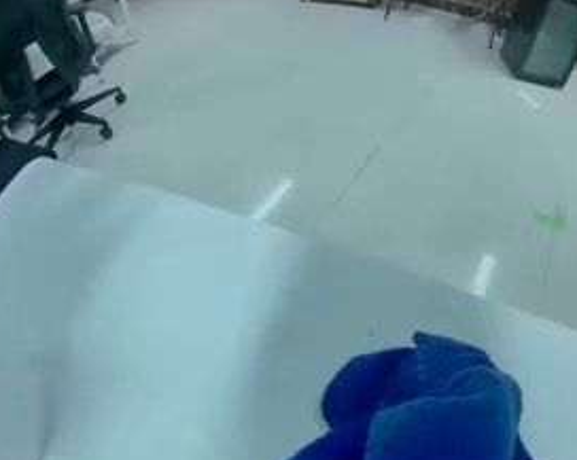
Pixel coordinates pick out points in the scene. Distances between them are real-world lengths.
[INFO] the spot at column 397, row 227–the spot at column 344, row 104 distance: 0.81 m
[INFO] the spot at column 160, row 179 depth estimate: 1.47 m
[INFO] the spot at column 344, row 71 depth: 1.84 m
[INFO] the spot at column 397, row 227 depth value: 1.06 m
